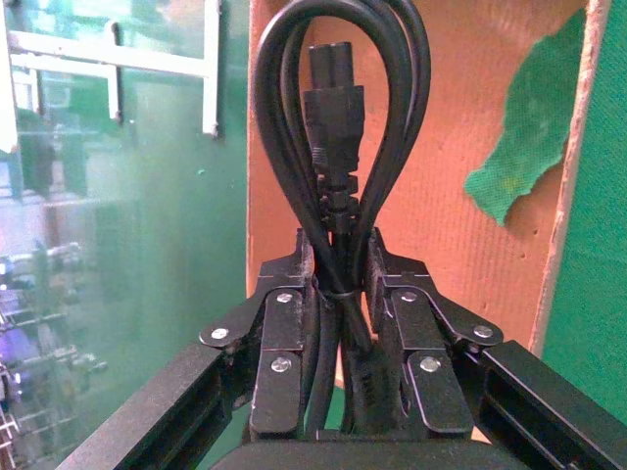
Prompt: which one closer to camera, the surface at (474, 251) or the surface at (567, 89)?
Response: The surface at (567, 89)

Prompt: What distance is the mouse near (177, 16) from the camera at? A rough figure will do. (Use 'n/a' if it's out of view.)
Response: n/a

